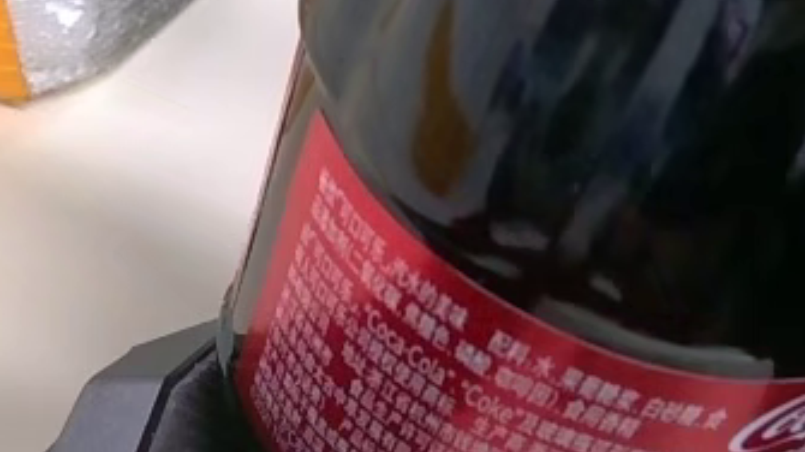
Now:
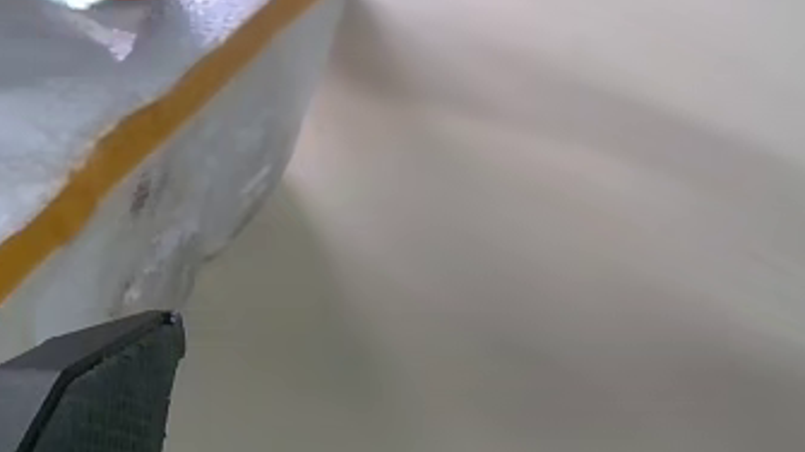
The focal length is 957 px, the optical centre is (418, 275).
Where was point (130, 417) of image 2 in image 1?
on the gripper
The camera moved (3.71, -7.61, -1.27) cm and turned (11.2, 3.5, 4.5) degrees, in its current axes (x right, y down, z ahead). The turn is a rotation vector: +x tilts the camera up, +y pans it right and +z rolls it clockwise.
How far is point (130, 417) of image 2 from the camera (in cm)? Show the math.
Match in image 1: it moves with the camera, so can't triangulate
Depth by eye ≈ 8.8 cm
